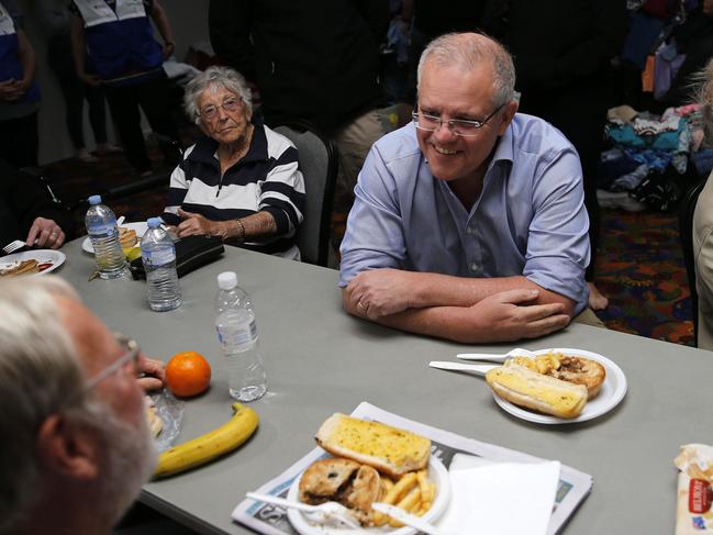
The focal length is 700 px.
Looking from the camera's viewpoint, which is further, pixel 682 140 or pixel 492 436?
pixel 682 140

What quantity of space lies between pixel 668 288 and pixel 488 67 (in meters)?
2.28

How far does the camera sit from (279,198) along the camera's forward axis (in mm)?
2498

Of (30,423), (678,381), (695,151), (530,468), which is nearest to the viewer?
(30,423)

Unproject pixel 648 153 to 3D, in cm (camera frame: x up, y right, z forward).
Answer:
(73, 187, 447)

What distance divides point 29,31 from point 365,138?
182 inches

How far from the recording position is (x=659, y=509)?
1.08m

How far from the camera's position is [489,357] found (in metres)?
1.48

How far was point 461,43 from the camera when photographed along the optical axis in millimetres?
1724

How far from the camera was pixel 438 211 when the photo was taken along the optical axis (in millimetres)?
1896

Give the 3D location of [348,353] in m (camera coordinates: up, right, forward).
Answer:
(-0.19, -0.02, 1.58)

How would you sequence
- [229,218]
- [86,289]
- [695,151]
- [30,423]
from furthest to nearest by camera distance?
[695,151] > [229,218] > [86,289] > [30,423]

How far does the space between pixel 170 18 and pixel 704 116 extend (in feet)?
22.0

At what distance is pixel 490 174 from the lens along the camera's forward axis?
71.0 inches

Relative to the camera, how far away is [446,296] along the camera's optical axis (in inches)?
63.5

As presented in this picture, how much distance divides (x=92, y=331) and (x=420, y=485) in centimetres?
59

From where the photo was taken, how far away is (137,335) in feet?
5.75

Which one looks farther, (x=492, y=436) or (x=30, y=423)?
(x=492, y=436)

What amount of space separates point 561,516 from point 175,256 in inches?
51.6

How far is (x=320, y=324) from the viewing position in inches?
67.5

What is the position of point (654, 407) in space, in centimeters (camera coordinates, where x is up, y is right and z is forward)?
(-26, 56, 131)

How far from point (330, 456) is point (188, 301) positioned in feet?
2.70

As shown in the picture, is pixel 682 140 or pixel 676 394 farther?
pixel 682 140
